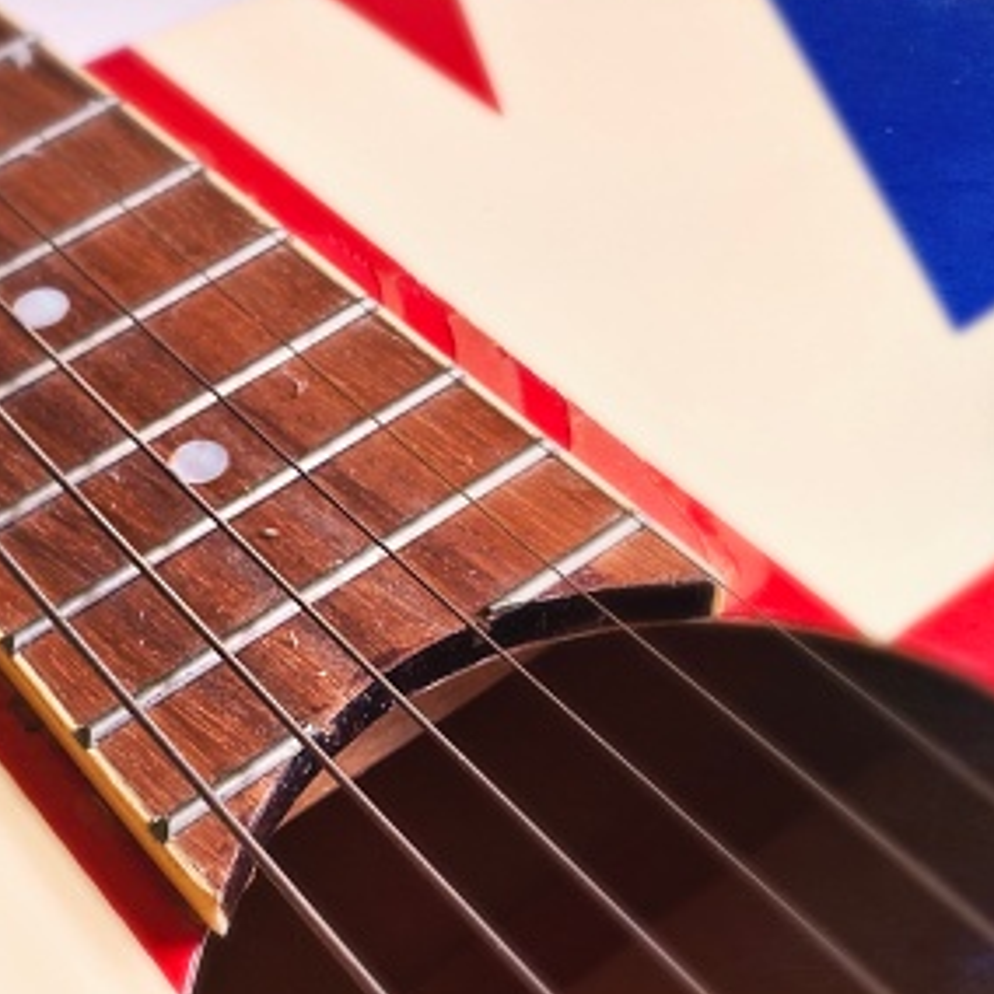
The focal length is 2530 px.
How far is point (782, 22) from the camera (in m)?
0.310
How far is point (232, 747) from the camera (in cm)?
25.2
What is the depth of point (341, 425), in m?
0.275
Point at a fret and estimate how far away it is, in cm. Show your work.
Pixel: (204, 526)
Edge pixels: (26, 645), (446, 383)
Apparent size = sqrt((446 - 26)^2 + (645 - 383)^2) = 495 px
Real size: about 5.3 cm
Depth = focal length * real size / apparent size = 2530 * 5.3 / 495 = 27.1 cm
